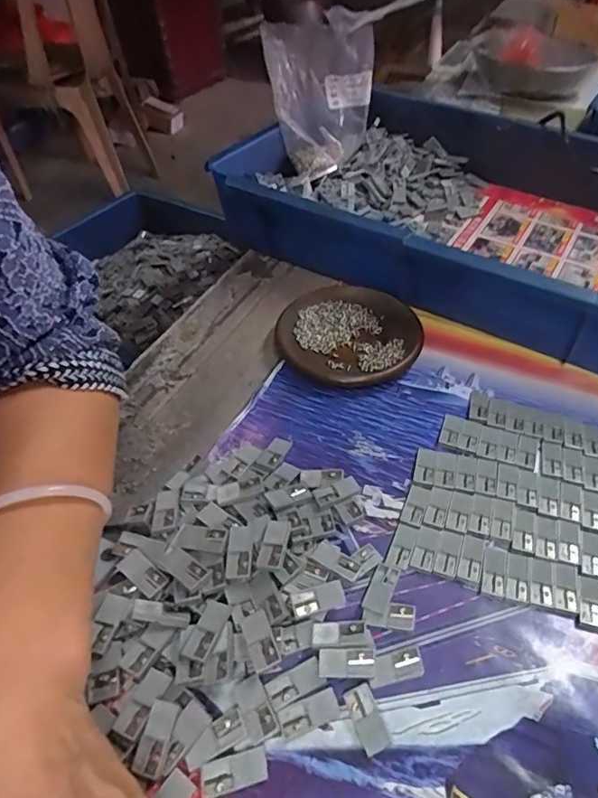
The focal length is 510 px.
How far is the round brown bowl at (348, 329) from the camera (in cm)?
41.3
